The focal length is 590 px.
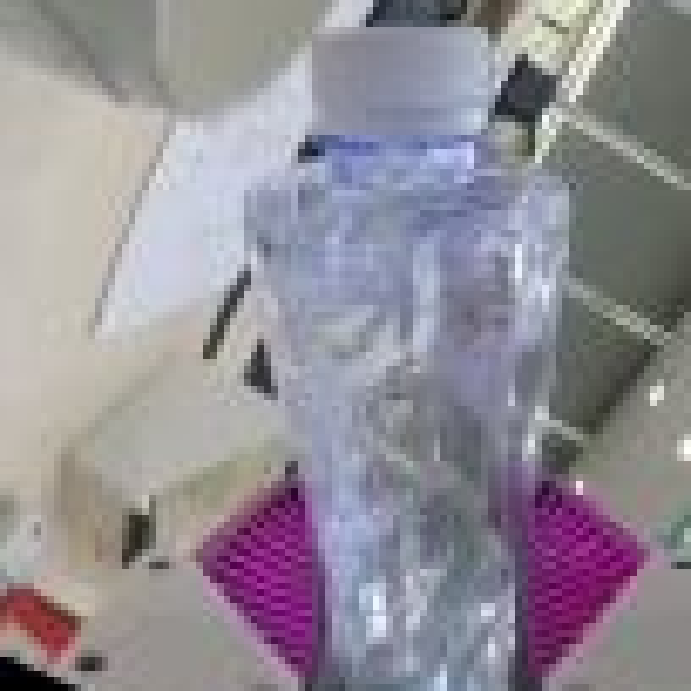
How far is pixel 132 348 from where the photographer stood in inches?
15.66

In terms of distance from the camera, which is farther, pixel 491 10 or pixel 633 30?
pixel 633 30

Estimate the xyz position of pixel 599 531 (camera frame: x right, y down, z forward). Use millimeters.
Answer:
(50, 40, 110)

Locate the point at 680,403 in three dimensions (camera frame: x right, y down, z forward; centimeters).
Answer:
(258.9, 54.7, 411.9)

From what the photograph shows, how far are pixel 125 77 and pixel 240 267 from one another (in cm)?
42.4

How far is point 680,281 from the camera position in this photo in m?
4.71

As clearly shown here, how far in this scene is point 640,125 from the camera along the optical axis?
13.766ft

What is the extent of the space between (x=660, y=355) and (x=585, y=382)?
0.80 m

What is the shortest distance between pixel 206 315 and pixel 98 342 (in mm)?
171

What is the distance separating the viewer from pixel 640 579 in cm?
9.2

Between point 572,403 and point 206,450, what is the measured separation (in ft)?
18.81

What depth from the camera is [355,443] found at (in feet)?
0.33

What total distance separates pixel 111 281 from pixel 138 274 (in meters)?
0.03

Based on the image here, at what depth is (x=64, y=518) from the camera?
420mm

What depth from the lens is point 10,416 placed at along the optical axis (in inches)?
11.23

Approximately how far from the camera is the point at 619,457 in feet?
15.78

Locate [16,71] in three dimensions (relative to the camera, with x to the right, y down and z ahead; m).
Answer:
(-0.119, -0.088, 0.166)

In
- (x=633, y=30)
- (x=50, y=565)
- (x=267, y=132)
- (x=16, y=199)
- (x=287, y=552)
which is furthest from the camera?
(x=633, y=30)

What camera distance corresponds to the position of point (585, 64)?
161.69 inches

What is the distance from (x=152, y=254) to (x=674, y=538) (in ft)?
12.82

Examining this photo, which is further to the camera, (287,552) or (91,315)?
(91,315)

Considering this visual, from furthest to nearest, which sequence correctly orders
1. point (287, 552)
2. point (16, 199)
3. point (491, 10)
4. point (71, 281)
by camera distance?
point (491, 10) > point (71, 281) > point (16, 199) > point (287, 552)

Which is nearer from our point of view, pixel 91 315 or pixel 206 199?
pixel 91 315
